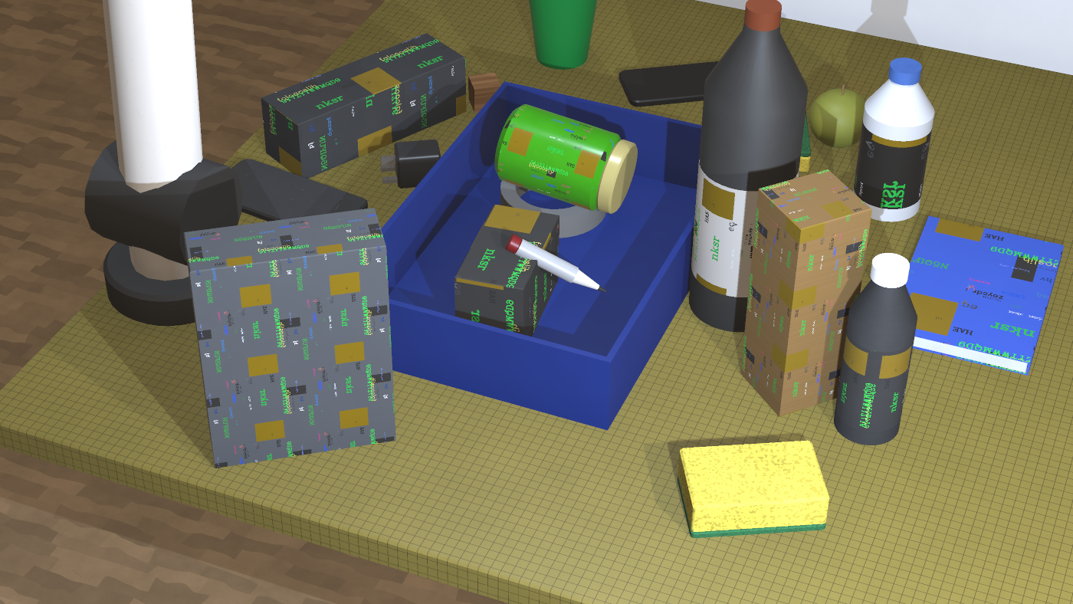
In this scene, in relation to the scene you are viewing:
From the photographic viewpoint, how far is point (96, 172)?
166.5 centimetres

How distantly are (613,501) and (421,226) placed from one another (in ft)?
1.257

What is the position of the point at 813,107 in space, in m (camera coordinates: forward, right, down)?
(1.934, 0.287, -0.201)

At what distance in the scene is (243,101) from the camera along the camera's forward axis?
3.758m

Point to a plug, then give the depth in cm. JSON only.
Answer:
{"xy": [410, 162], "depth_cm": 186.2}

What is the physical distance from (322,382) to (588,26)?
26.78 inches

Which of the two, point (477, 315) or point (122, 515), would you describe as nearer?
point (477, 315)

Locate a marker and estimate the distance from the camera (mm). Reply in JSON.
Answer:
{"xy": [550, 262], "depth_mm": 1659}

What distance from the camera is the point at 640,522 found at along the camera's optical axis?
1.508m

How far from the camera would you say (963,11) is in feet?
6.823

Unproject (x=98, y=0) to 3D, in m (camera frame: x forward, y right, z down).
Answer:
(4.087, -0.958, -0.659)

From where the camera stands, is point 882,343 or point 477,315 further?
point 477,315

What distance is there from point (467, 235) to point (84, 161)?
1.948m

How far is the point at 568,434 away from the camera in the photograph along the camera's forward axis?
159.1 cm

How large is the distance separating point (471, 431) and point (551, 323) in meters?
0.161

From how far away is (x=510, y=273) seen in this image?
64.66 inches

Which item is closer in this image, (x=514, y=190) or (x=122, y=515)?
(x=514, y=190)

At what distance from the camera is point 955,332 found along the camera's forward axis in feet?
5.523

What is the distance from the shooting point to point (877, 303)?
4.946 feet
